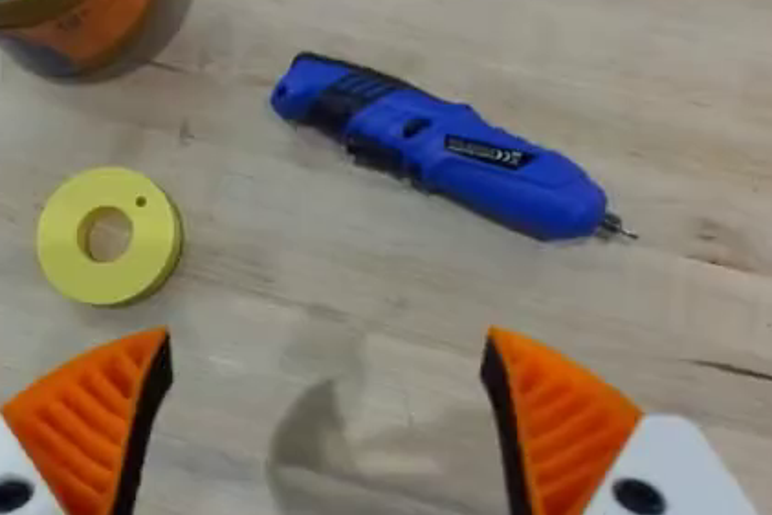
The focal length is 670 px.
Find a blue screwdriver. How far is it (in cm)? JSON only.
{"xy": [413, 134], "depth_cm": 39.9}
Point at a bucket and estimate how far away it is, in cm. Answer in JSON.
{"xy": [63, 26], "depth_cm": 39.6}
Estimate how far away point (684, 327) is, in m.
0.404
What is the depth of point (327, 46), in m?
0.452
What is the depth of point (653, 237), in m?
0.415
